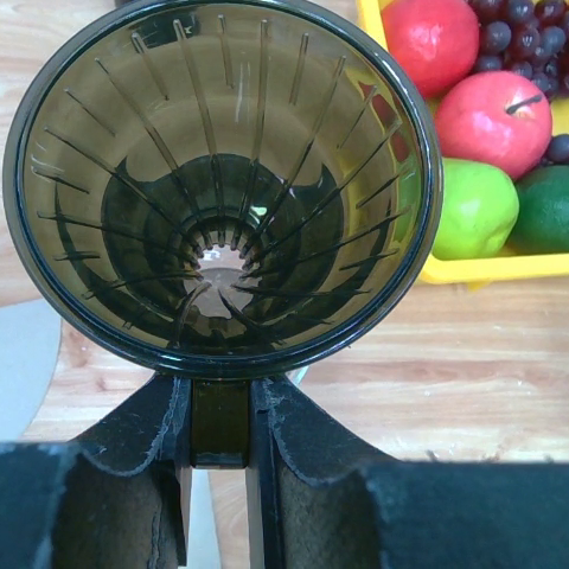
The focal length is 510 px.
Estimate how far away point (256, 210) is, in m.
0.183
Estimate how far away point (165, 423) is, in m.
0.086
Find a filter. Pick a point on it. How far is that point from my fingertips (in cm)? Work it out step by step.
Where the fingertips would meet: at (221, 349), depth: about 14.9 cm
Filter: at (222, 157), depth: about 17.3 cm
Ahead = object depth - fingertip depth = 17.3 - 14.9 = 2.4 cm
Right of the fingertips: about 0.0 cm
Down from the fingertips: about -6.2 cm
Total distance = sqrt(ahead^2 + right^2 + down^2) = sqrt(2.4^2 + 0.0^2 + (-6.2)^2) = 6.6 cm
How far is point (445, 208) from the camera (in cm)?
31.4
